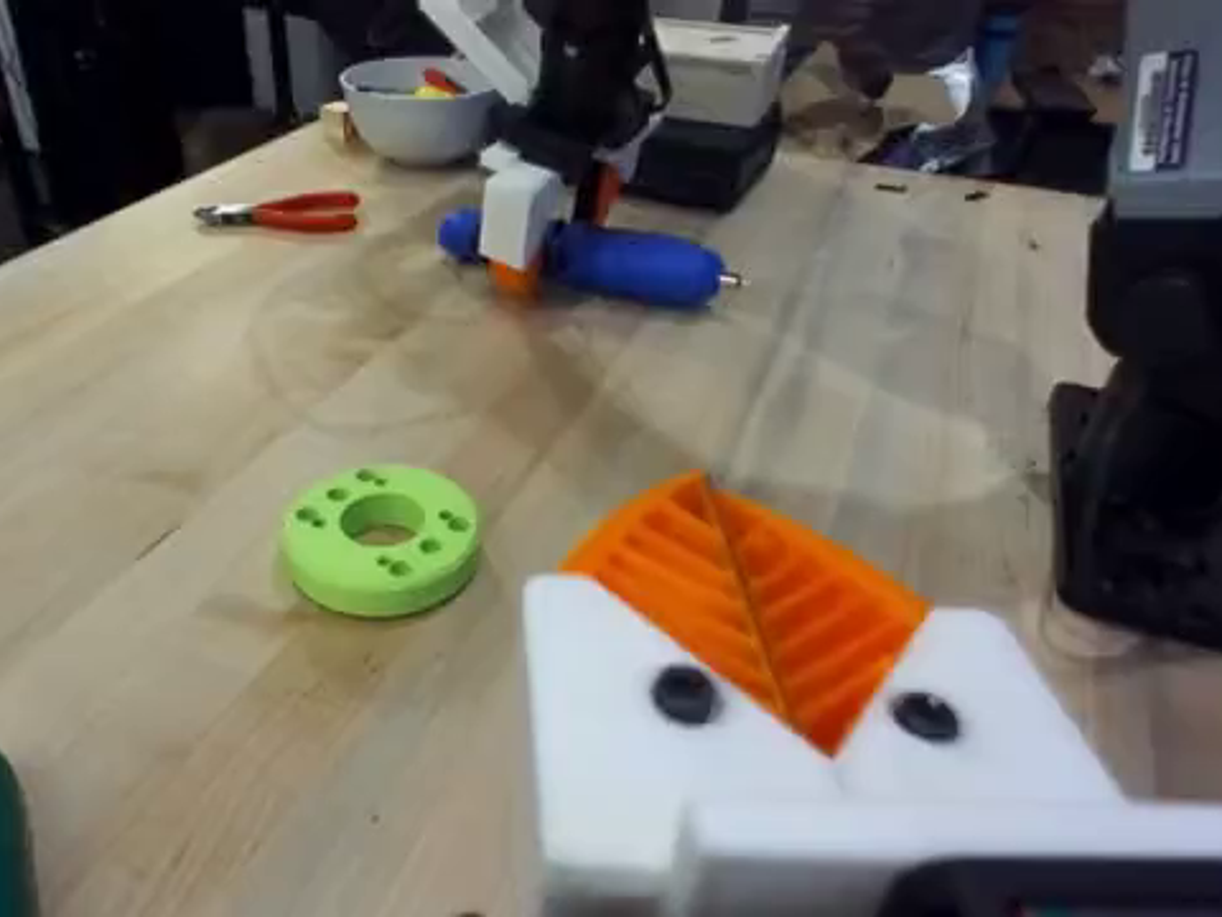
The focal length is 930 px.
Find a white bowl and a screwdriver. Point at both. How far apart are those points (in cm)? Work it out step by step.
White bowl: at (421, 131), depth ≈ 82.6 cm
Screwdriver: at (653, 268), depth ≈ 61.6 cm
Gap across the image ≈ 23.6 cm
Depth gap = 82.6 − 61.6 = 21.0 cm
Distance = √(gap across the image² + depth gap²) = √(23.6² + 21.0²) = 31.6 cm
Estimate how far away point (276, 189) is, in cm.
82.0
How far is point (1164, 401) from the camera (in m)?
0.401
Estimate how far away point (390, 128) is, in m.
0.828
